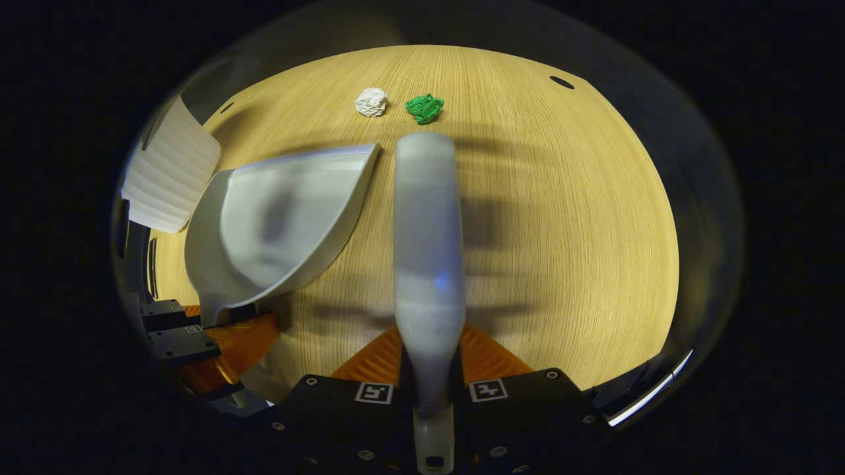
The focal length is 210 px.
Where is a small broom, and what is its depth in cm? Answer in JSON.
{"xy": [428, 250], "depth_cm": 10.2}
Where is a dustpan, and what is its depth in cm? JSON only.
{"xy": [277, 218], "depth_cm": 17.6}
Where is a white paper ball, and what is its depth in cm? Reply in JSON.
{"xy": [371, 102], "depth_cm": 17.5}
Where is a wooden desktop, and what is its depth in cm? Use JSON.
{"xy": [561, 218], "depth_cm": 16.1}
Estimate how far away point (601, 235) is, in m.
0.155
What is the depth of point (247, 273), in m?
0.160
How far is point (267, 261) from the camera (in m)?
0.165
